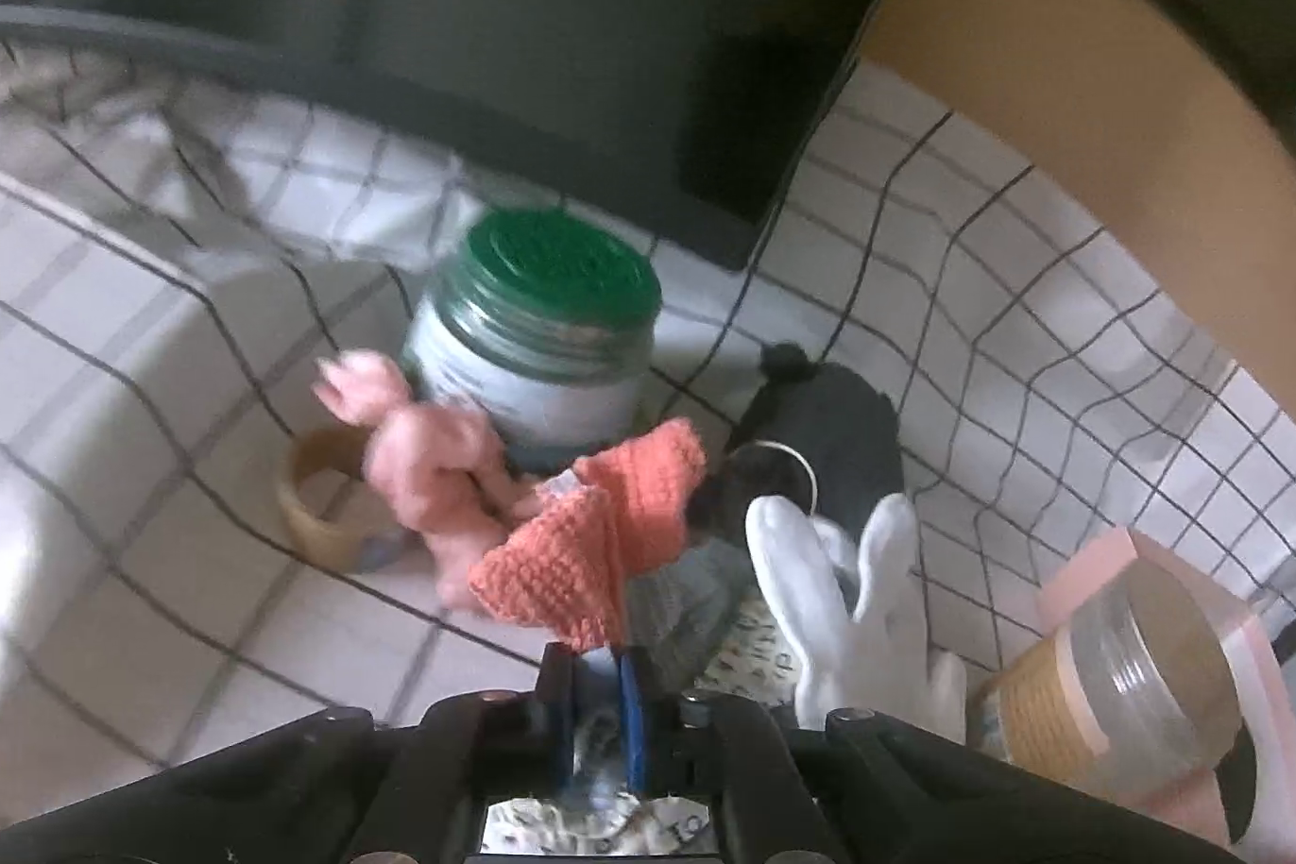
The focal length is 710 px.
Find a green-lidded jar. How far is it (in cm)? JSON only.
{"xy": [533, 323], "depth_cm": 19.8}
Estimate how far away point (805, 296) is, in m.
0.31
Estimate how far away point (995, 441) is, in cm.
35.0
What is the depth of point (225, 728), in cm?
16.4
